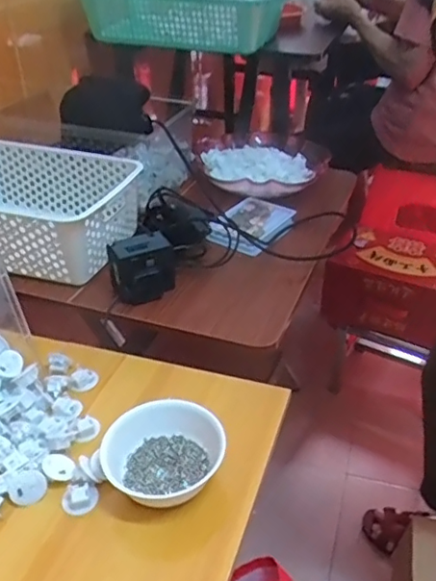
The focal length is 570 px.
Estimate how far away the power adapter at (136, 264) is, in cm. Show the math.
Edges: (140, 233), (140, 304)
Physical span ~ 9.7 cm
Span in the image = 304 - 233 = 71 px
Distance = focal length * physical span / span in the image = 570 * 9.7 / 71 = 77.9 cm
